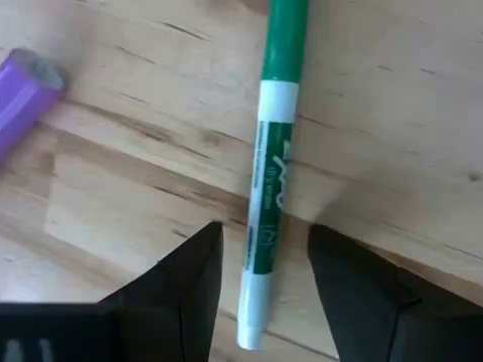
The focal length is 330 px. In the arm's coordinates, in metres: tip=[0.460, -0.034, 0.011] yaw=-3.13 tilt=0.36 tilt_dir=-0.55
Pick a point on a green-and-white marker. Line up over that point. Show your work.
Green-and-white marker: pixel (272, 172)
Where the gripper would land: (274, 240)
Gap right in the image ≈ 0.001 m
Gap up in the image ≈ 0.025 m
Image right, in the arm's axes = (cos(yaw), sin(yaw)) = (cos(-3.13), sin(-3.13)) = (-1.000, -0.012)
Image up, in the arm's axes = (-sin(yaw), cos(yaw)) = (0.012, -1.000)
Move = gap right * image right + gap up * image up = 0.001 * (-1.000, -0.012) + 0.025 * (0.012, -1.000) = (-0.001, -0.025) m
Goal = tip + move = (0.460, -0.034) + (-0.001, -0.025) = (0.459, -0.059) m
Distance to move = sqrt((-0.001)^2 + (-0.025)^2) = 0.025 m
Lined up to begin with (within 0.02 m)? 0.025 >= 0.02, so no
